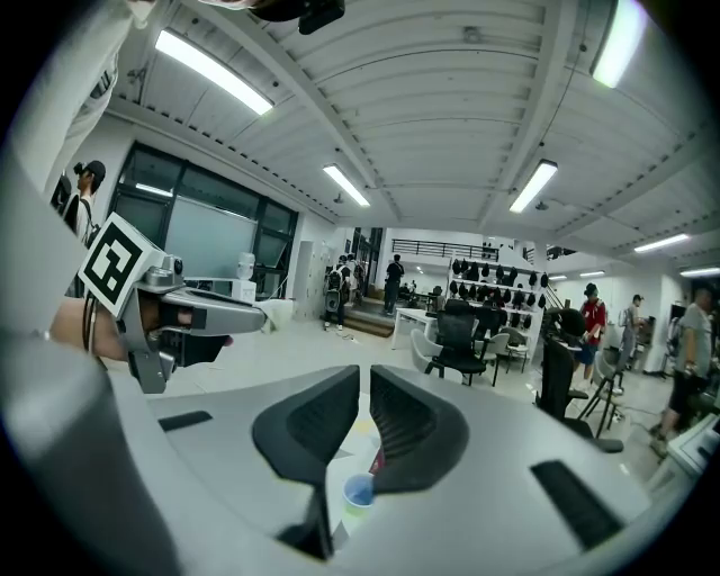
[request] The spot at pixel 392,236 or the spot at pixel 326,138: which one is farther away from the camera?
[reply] The spot at pixel 392,236 is more distant.
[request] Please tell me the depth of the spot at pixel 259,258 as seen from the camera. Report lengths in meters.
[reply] Maybe 3.26 m.
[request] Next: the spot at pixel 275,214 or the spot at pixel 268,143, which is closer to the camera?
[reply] That would be the spot at pixel 268,143.
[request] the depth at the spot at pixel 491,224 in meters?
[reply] It's 3.13 m away.
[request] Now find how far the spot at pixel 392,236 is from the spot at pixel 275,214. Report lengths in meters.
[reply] I get 3.67 m.
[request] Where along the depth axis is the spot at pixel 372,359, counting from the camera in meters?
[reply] Close to 2.40 m.
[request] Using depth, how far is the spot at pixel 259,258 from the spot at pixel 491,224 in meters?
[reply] Estimated: 5.11 m.
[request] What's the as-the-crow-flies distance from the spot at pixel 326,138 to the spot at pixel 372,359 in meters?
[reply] Best guess: 3.10 m.
